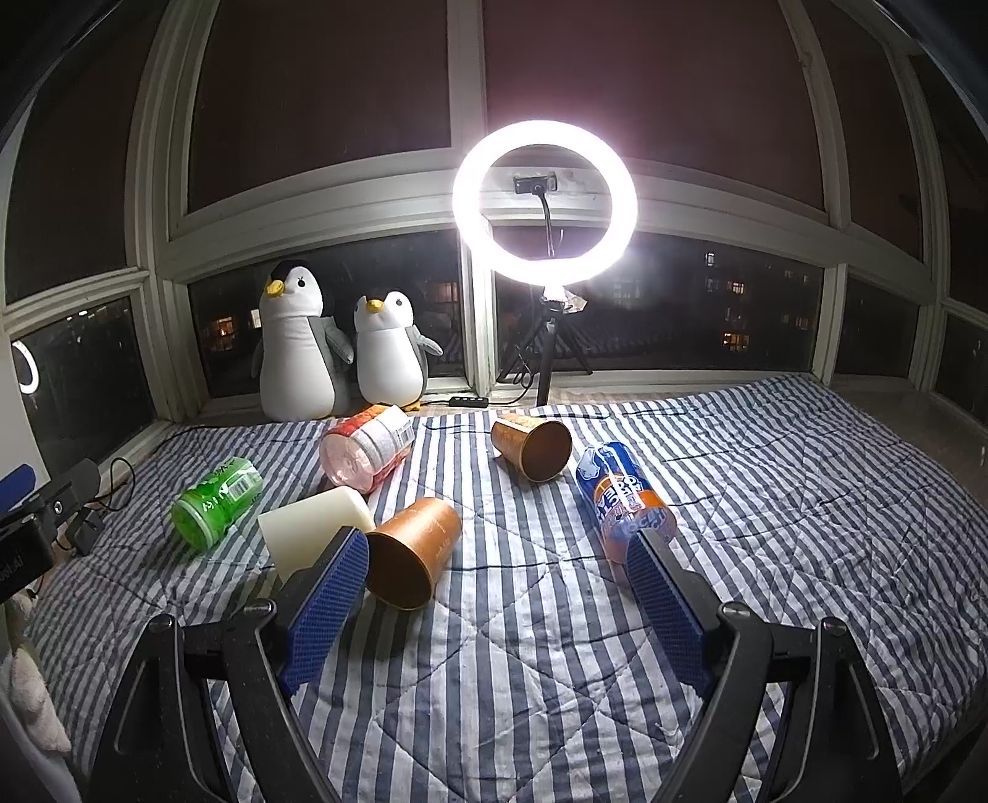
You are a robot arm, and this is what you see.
Would the brown paper cup at (415,551) have to move leftward in the image to sit directly above or below the green bottle at (217,502)?

Yes

To put a marker next to the brown paper cup at (415,551) on the side farthest from the green bottle at (217,502), should it go on the right or left of the brown paper cup at (415,551) in the photo?

Right

With sorted(objs, key=lambda o: o.x), would the cream cup at (312,532) appear before or after a detection at the image's centre column?

Before

If something struck the cream cup at (312,532) on its right as seen in the photo, would the cream cup at (312,532) move toward the edge or the middle of the frame?

The edge

